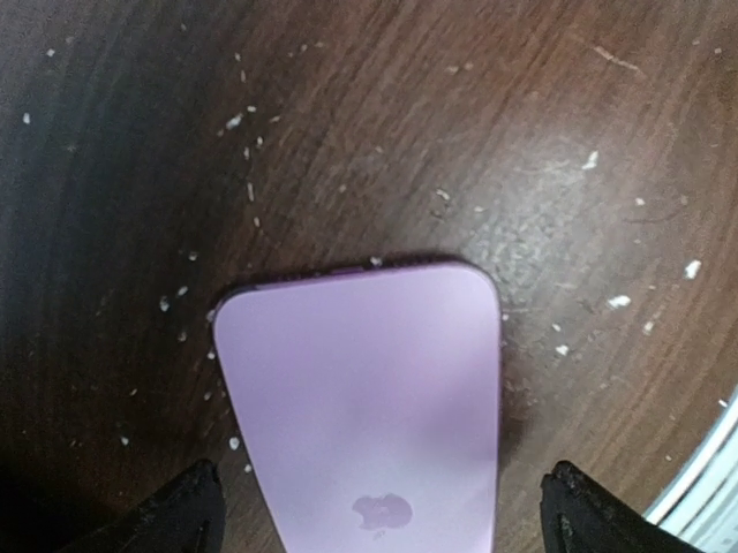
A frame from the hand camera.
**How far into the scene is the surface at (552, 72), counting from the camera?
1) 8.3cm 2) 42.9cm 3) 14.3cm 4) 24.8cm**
1

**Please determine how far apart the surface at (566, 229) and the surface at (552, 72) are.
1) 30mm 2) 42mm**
2

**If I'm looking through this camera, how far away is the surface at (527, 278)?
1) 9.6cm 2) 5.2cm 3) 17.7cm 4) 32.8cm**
1

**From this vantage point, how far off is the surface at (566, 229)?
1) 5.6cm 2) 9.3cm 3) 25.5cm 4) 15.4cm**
2

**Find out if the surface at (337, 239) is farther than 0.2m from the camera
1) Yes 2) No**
2

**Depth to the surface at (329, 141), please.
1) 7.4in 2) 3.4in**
2

